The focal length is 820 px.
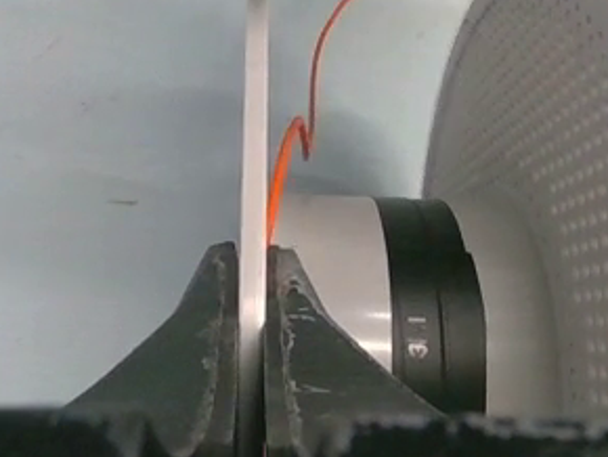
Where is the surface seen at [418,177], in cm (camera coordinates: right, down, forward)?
(4.3, -2.0, 30.9)

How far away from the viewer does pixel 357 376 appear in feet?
0.30

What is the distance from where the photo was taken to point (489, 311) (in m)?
0.17

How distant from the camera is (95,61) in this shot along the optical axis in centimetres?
31.1

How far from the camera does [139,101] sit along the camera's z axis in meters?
0.31

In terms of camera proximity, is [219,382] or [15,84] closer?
[219,382]

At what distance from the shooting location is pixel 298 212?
187mm

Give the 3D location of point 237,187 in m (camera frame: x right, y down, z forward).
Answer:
(-0.025, -0.016, 0.311)

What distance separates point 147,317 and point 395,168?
0.11 m

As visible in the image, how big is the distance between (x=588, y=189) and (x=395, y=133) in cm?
15.9

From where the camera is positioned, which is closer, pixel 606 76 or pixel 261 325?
pixel 261 325

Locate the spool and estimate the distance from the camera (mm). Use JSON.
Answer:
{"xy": [573, 204], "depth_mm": 160}

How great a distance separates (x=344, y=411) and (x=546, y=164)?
0.350ft

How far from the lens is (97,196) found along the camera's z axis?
1.021 feet

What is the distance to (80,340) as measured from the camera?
0.31 meters

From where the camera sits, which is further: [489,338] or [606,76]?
[489,338]

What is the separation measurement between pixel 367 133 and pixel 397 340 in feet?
0.50

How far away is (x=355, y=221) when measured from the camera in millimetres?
186
